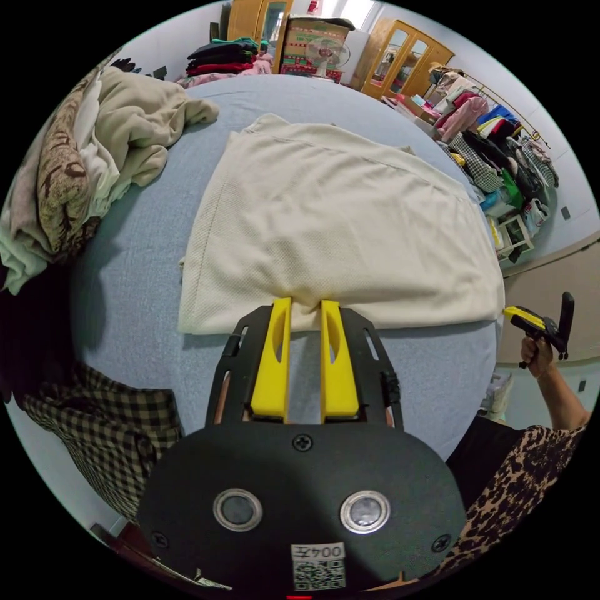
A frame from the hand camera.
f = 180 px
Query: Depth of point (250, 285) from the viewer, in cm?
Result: 17.2 centimetres
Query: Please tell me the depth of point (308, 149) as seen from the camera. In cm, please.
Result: 22.2 centimetres
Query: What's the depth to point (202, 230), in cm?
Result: 16.2 centimetres
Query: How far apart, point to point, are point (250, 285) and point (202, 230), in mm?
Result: 81 millimetres
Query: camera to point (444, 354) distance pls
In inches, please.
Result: 8.7 inches
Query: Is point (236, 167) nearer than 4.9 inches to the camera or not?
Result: nope
